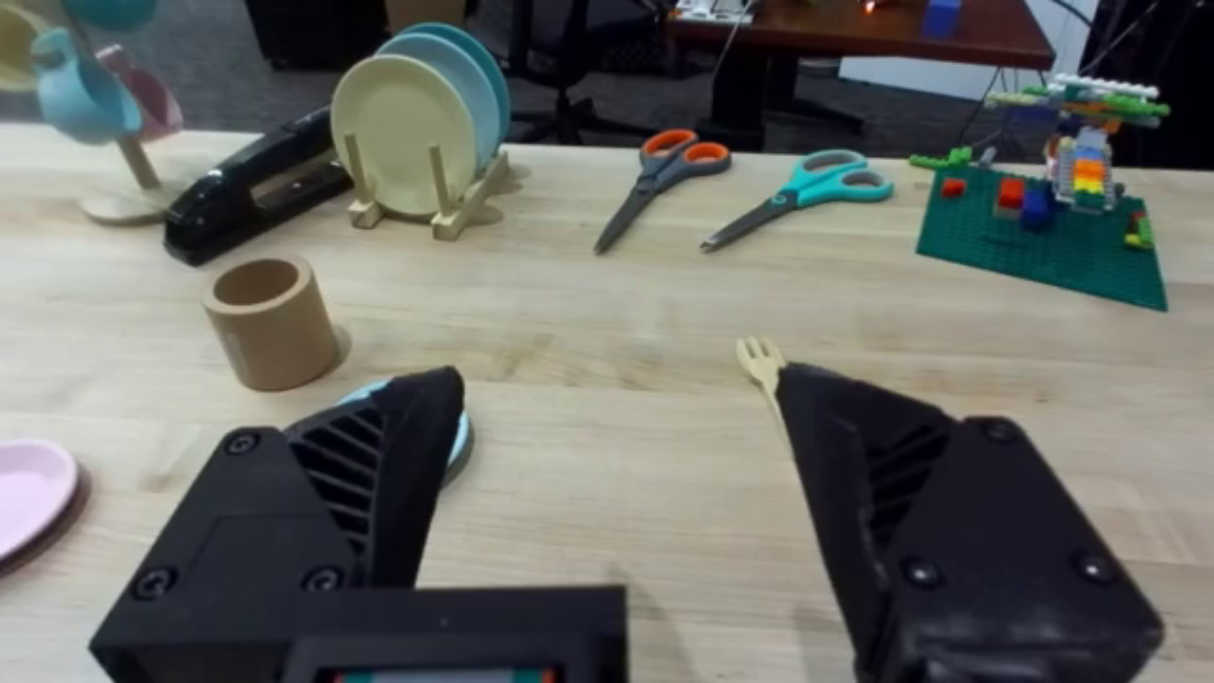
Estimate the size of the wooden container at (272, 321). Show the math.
Actual size: about 7.8 cm
Opposite edges: (245, 263), (303, 384)
Apparent size = sqrt((303 - 245)^2 + (384 - 263)^2) = 134 px
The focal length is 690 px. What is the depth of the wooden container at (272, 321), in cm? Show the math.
Distance from the camera = focal length * actual size / apparent size = 690 * 7.8 / 134 = 40.2 cm
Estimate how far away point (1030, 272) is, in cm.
50.0
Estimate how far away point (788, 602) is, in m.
0.306
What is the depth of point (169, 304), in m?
0.454
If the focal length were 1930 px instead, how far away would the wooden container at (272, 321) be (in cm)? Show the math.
Distance from the camera = focal length * actual size / apparent size = 1930 * 7.8 / 134 = 112.3 cm
